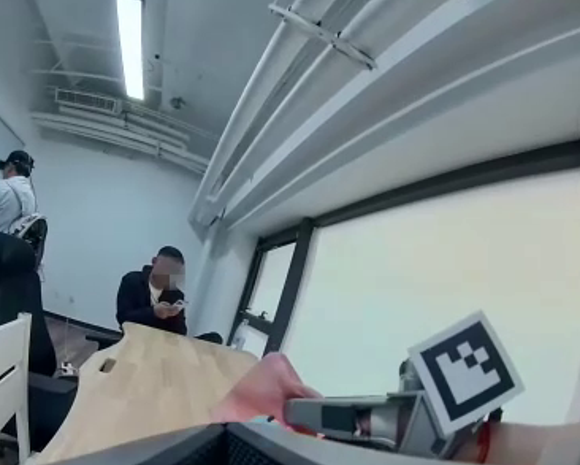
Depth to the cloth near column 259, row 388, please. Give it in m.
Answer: 0.21 m
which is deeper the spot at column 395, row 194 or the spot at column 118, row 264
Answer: The spot at column 118, row 264
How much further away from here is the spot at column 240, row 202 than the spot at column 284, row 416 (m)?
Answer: 2.27 m
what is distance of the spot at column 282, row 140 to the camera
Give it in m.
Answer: 1.47 m
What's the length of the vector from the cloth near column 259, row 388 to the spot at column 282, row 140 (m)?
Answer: 1.44 m
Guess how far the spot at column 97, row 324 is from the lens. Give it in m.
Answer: 2.41 m
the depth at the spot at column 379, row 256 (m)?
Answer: 1.30 m
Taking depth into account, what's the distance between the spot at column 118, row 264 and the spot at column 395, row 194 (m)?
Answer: 3.30 m
